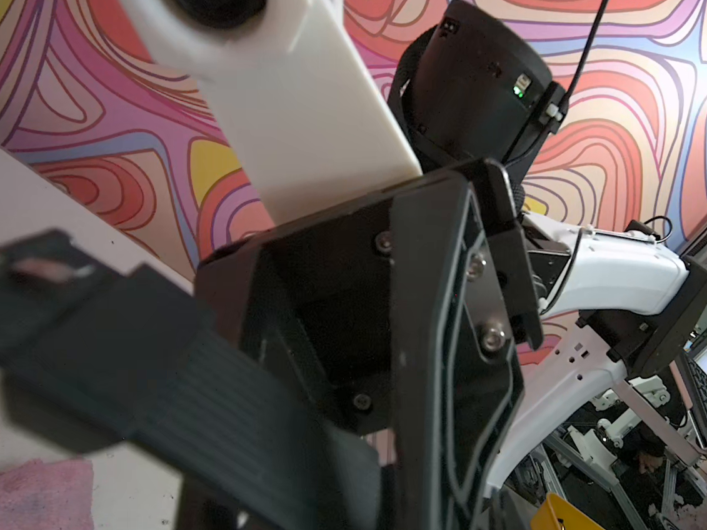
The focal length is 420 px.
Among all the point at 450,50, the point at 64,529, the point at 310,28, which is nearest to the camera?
the point at 310,28

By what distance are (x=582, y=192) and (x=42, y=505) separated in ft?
2.32

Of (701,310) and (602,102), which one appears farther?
(602,102)

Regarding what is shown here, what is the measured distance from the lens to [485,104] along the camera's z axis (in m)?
0.18

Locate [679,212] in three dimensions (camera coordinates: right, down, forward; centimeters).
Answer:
(55.3, -8.6, 62.0)

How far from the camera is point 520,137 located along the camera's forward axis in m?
0.20

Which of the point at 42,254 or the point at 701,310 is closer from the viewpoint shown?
the point at 42,254

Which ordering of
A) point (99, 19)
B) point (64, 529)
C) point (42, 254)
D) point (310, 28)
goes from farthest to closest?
point (99, 19)
point (64, 529)
point (310, 28)
point (42, 254)

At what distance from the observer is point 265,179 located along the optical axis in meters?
0.14

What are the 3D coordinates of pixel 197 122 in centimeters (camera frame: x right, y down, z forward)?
(-21.2, -18.9, 66.6)

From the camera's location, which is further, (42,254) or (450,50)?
(450,50)

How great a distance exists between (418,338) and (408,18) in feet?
2.02

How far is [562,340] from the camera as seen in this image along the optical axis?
413mm

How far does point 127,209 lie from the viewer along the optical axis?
0.71m

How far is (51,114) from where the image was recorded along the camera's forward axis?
0.69 m

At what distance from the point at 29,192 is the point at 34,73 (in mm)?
184

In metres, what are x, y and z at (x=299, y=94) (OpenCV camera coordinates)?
(-0.013, -0.043, 0.120)

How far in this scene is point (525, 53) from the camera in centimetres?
17.6

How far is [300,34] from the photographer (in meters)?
0.11

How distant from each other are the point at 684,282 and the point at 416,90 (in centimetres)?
31.9

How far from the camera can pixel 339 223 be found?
12.2 cm

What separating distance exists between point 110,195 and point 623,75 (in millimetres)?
786

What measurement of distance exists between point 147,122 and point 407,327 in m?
0.69
